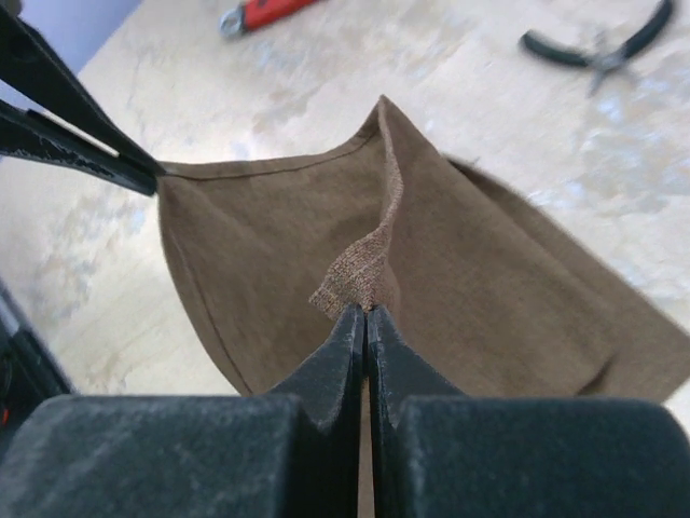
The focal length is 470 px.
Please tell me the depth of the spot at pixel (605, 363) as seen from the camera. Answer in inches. 11.3 inches
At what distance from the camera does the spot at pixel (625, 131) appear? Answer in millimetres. 333 millimetres
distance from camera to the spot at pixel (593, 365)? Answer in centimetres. 28.6 centimetres
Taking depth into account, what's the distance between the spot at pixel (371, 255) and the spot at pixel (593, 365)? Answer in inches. 8.5 inches
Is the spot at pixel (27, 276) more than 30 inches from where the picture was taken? no
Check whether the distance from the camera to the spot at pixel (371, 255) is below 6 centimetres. no
